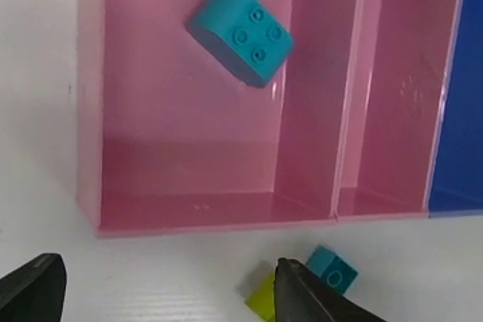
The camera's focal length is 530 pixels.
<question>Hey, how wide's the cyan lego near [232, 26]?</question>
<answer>1.7 inches, roughly.</answer>
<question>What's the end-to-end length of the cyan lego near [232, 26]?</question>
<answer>It comes to about 2.4 inches.</answer>
